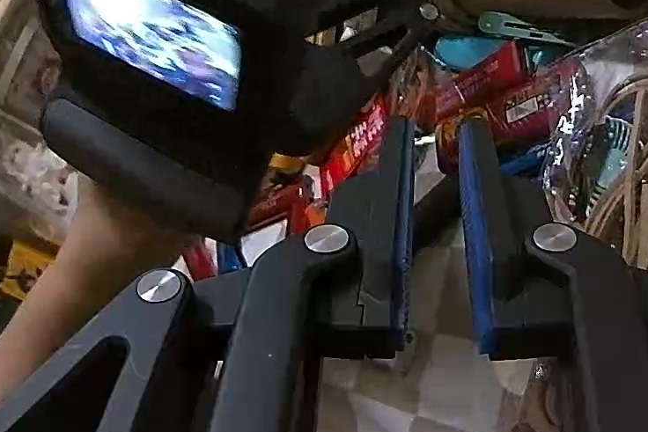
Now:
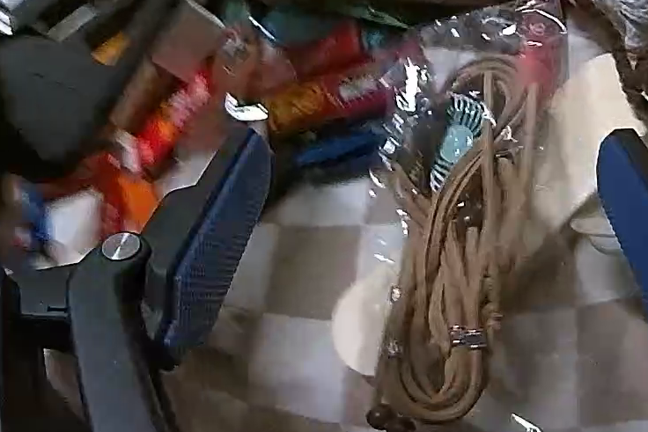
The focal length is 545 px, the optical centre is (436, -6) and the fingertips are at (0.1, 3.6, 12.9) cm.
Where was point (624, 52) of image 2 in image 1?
out of view
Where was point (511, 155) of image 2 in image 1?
out of view
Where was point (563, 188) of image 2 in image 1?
out of view
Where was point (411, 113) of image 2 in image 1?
[571, 135]
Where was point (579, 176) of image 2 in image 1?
out of view
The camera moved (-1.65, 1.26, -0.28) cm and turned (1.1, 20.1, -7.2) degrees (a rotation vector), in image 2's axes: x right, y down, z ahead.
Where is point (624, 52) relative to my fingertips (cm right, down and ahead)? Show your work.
In image 1: out of view, so can't triangulate
Depth ~ 16.1 cm
Right of the camera ~ 5.8 cm
Down from the camera ~ 1.8 cm
From the fingertips = (right, down, depth) - fingertips = (5.8, 1.8, 16.1) - (0.1, 3.6, 12.9) = (5.7, -1.8, 3.2) cm
Between the fingers? no
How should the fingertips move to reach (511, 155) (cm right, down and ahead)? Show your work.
In image 1: out of view, so can't triangulate
Depth ~ 15.4 cm
Right of the camera ~ 2.2 cm
Down from the camera ~ 4.7 cm
From the fingertips = (right, down, depth) - fingertips = (2.2, 4.7, 15.4) - (0.1, 3.6, 12.9) = (2.1, 1.1, 2.5) cm
Between the fingers? no
